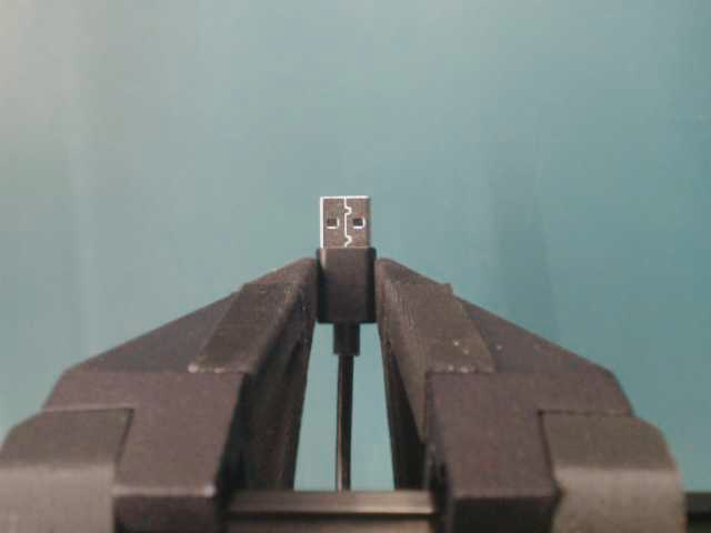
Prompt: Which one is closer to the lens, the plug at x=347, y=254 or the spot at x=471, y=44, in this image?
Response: the plug at x=347, y=254

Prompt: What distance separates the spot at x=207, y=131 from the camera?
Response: about 22.5 centimeters

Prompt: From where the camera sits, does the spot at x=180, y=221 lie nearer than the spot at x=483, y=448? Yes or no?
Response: no

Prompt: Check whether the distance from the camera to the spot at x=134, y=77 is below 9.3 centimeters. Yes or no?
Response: no

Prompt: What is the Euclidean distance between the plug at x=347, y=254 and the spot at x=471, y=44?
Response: about 9.9 centimeters

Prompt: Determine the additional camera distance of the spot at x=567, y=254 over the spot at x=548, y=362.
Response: about 12.2 centimeters

